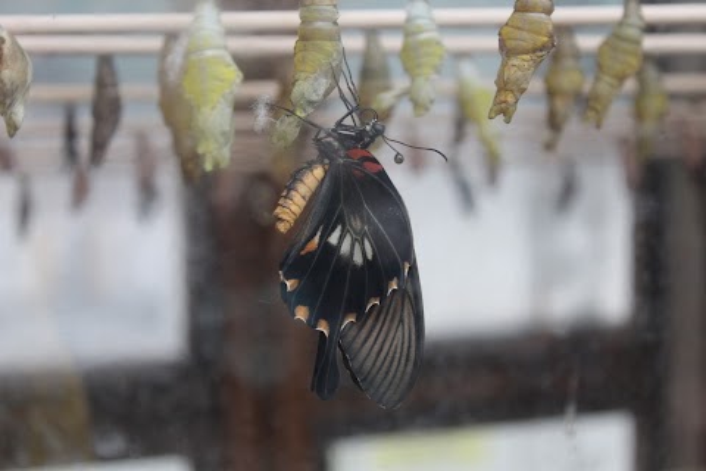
Quick check: how far is the hanging chrysalis near (177, 105) from the pupa casing near (562, 84)? No need to be exact. Answer: 12 cm
How far is the yellow chrysalis near (477, 111) to the butterfly near (355, 264)? No need to be exact. Answer: 16 cm
Is the yellow chrysalis near (477, 111) more distant from the camera than 24 cm? Answer yes or no. Answer: yes
Verify: the butterfly near (355, 264) has smaller depth from the camera than the pupa casing near (562, 84). Answer yes or no. Answer: yes
the depth at the hanging chrysalis near (177, 105)? No need to be exact. Answer: 40 cm
Report the depth value at point (221, 78). No need to be exact. Answer: 35 cm
